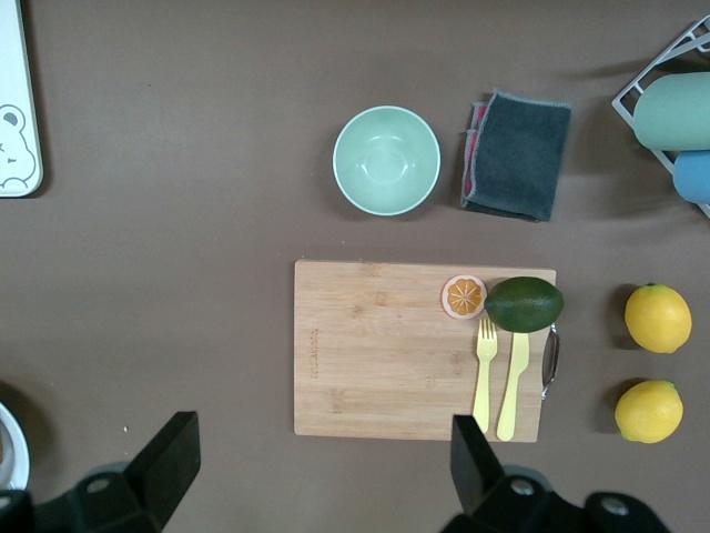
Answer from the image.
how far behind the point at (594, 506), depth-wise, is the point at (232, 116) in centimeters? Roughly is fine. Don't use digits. forty-three centimetres
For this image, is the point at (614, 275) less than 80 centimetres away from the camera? yes
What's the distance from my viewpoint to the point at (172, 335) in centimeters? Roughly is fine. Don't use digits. fifty-eight centimetres
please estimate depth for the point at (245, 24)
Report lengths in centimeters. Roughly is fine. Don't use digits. fifty-one centimetres
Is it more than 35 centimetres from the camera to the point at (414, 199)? yes
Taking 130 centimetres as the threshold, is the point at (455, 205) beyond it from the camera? no
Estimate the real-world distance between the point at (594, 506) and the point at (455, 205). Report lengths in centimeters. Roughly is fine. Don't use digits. forty-seven centimetres
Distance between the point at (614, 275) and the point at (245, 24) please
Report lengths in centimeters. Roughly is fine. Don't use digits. fifty-six centimetres
